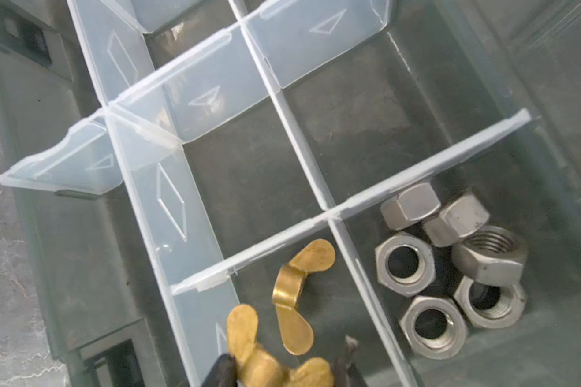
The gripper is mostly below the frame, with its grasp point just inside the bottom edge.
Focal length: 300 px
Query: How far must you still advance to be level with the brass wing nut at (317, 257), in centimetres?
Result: Approximately 5.1 centimetres.
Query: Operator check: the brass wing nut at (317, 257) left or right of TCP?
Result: Right, as far as I can tell.
